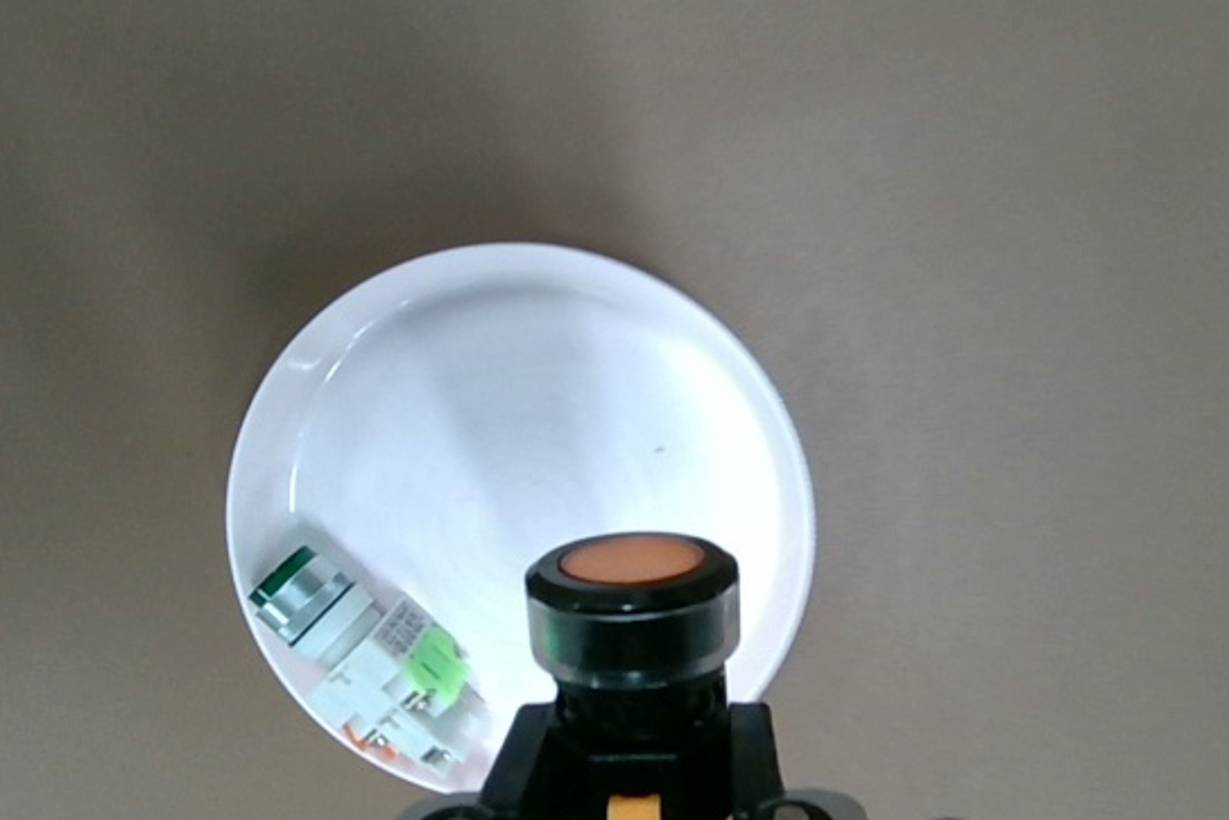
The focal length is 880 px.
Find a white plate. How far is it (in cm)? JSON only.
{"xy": [496, 404], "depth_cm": 28.5}
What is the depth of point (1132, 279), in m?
0.29
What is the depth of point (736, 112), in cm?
27.3
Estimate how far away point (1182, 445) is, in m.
0.30
